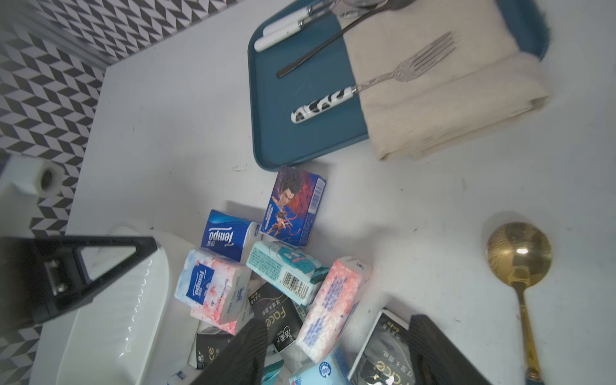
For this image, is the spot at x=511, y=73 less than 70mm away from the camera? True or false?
False
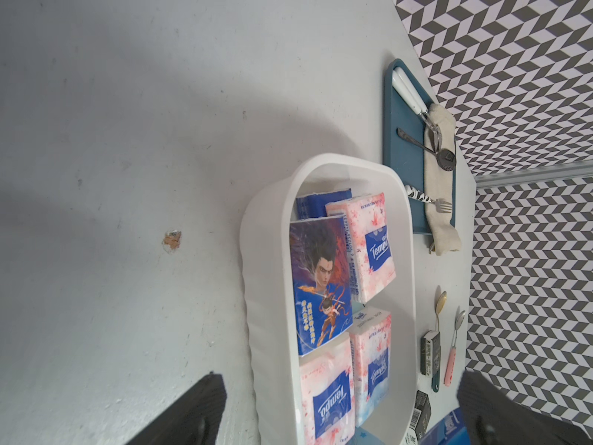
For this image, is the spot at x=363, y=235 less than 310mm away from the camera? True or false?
True
